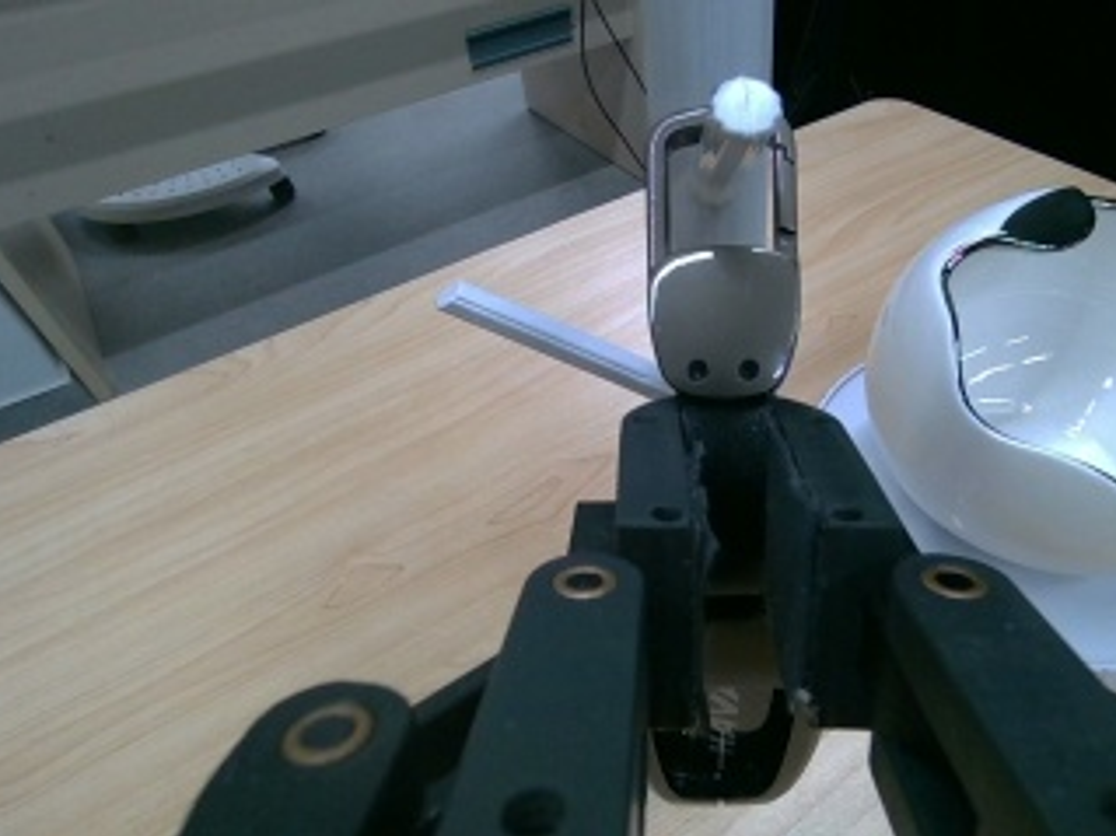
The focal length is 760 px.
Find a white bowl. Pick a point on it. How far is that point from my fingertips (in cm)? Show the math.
Where the fingertips would meet: pixel (712, 470), depth ≈ 11.4 cm
White bowl: pixel (1086, 358), depth ≈ 29.7 cm
Forward = object depth - fingertip depth = 29.7 - 11.4 = 18.3 cm
Right of the fingertips ≈ 16.3 cm
Down from the fingertips ≈ -3.2 cm
Distance = sqrt(forward^2 + right^2 + down^2) = sqrt(18.3^2 + 16.3^2 + (-3.2)^2) = 24.7 cm
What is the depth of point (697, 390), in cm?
11.2
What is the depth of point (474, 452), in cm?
34.6
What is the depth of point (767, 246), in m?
0.10
